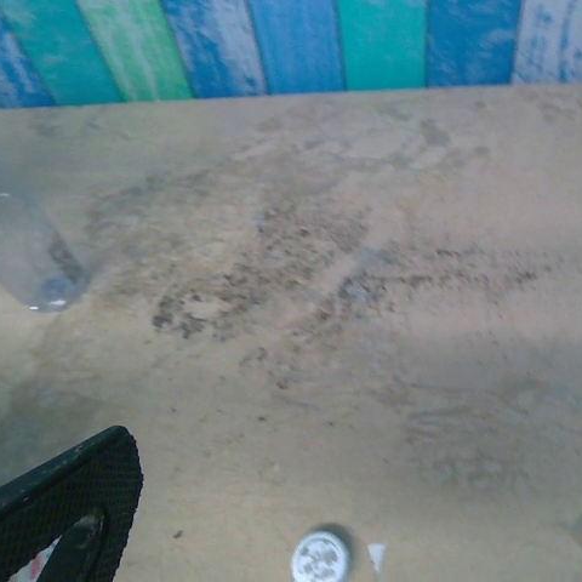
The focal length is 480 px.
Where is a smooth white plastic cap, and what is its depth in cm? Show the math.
Location: (321, 557)
Opposite edges: (294, 556), (349, 556)
Size in pixels = 349 - 294 = 55 px
Actual size: about 2.9 cm
Distance from the camera = focal length * actual size / size in pixels = 480 * 2.9 / 55 = 25.3 cm
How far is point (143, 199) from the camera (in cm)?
45.9
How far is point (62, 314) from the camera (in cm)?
37.9
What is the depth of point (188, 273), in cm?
39.3
